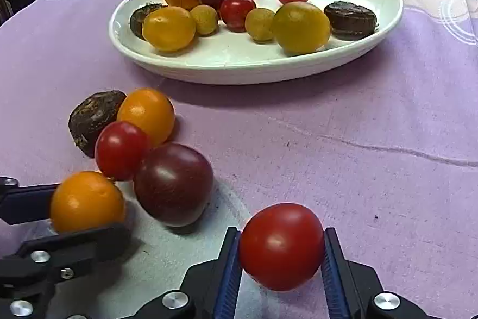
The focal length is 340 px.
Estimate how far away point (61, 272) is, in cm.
10.2
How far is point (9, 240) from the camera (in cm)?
15.0
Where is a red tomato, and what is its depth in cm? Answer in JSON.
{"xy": [281, 245], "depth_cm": 10.3}
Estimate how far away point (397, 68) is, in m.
0.237
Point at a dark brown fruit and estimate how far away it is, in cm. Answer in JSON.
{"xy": [97, 110], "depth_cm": 18.6}
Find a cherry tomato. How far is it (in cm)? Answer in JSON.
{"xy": [236, 7], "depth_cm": 25.1}
